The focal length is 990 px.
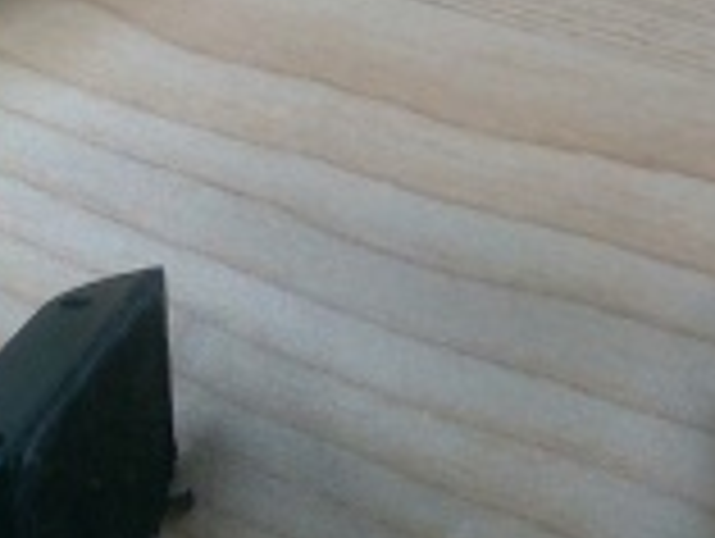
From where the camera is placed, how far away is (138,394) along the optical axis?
86 millimetres

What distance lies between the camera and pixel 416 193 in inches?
5.25

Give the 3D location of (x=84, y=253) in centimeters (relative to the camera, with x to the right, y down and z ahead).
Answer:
(-3.7, -0.2, 13.6)

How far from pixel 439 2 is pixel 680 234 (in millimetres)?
50

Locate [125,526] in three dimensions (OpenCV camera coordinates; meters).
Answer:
(-0.019, 0.021, 0.082)

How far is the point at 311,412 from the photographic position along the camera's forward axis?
4.71 inches

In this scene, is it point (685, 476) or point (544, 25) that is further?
point (544, 25)

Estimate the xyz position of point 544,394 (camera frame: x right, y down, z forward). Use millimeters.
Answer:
(23, 15, 119)

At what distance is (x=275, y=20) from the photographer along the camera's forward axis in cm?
14.7

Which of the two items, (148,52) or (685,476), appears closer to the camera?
(685,476)

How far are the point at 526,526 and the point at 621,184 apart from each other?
47mm

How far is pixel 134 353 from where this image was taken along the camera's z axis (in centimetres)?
8.6

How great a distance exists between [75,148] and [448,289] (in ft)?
0.187

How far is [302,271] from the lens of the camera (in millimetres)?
130

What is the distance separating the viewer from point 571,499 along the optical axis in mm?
112

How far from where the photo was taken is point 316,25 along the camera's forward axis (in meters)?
0.146

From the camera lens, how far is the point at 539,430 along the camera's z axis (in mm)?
117

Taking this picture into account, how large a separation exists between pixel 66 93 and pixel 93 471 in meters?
0.083

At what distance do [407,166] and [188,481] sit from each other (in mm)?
51

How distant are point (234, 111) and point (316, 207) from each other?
0.020m

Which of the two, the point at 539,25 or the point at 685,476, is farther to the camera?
the point at 539,25
